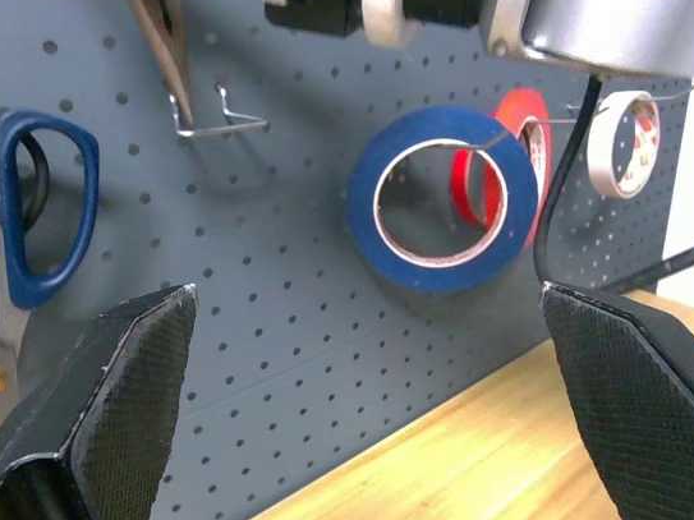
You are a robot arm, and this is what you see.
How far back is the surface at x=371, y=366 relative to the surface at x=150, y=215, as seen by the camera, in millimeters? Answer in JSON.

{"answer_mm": 145}

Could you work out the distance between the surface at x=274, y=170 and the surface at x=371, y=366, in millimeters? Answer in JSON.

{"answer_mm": 185}

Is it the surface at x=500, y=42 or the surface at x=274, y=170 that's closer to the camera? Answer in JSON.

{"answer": "surface at x=500, y=42"}

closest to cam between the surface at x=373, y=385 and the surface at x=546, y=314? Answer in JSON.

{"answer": "surface at x=546, y=314"}

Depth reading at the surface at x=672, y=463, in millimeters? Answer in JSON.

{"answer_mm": 68}

